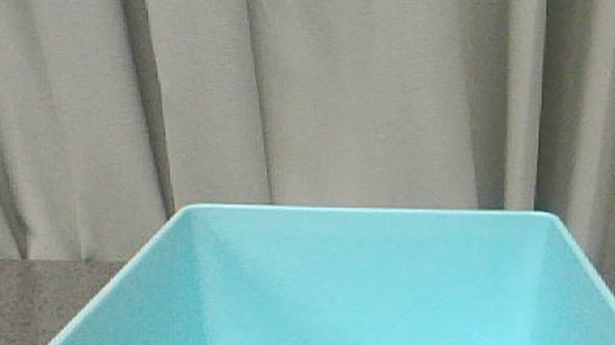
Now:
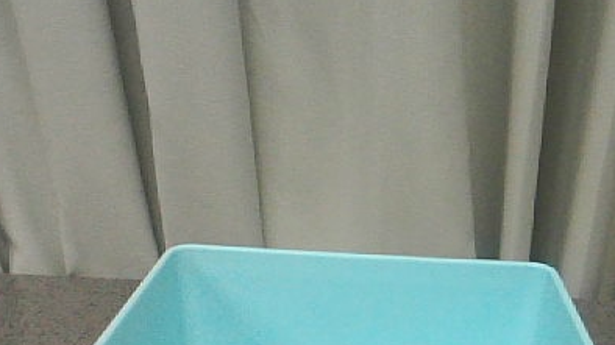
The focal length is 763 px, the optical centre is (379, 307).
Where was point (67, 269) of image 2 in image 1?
[84, 253]
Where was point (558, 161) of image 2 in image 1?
[558, 136]
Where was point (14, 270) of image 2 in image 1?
[32, 256]
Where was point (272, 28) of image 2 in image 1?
[277, 13]
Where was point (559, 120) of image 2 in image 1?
[558, 95]
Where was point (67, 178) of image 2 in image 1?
[83, 163]
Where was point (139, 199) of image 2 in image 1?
[153, 182]
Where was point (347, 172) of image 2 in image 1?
[353, 151]
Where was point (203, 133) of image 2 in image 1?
[213, 114]
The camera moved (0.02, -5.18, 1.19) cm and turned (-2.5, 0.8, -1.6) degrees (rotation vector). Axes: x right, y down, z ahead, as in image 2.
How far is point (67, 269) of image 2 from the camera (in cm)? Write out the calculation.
Match in image 1: (84, 253)
Lens distortion: small
With the camera's turn undone = (84, 253) rotated by (2.5, -0.8, 1.6) degrees = (72, 211)
Shift in y = 211 - 269 = -58 px
Pixels from centre = 211 - 307 = -96 px
Depth = (focal length * move down - pixels from centre * move ahead) / shift = (763 * (-5.18) - (-96) * 1.19) / (-58) = (-3952.34 - (-114.24)) / (-58) = -3838.1 / (-58) = 66.2 cm
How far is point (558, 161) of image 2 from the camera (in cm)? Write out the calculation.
Match in image 1: (558, 136)
Lens distortion: small
With the camera's turn undone = (558, 136) rotated by (2.5, -0.8, 1.6) degrees = (554, 106)
Shift in y = 106 - 161 = -55 px
Pixels from centre = 106 - 307 = -201 px
Depth = (focal length * move down - pixels from centre * move ahead) / shift = (763 * (-5.18) - (-201) * 1.19) / (-55) = (-3952.34 - (-239.19)) / (-55) = -3713.15 / (-55) = 67.5 cm
